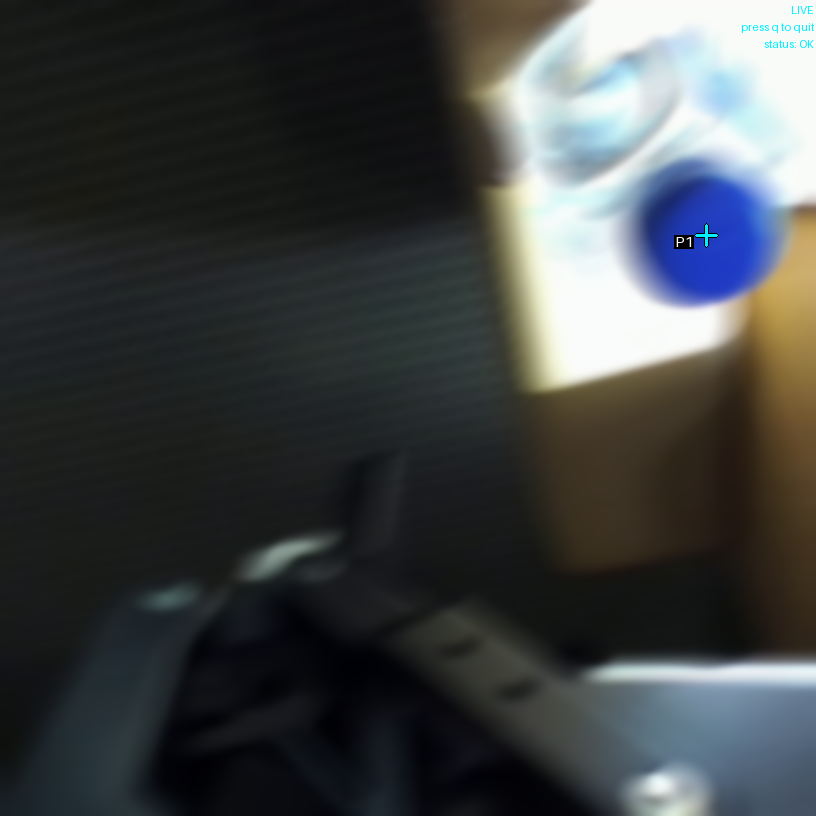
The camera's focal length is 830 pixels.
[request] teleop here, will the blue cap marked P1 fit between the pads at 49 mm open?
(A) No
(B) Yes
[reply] B
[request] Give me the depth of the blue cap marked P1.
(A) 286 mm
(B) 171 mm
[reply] B
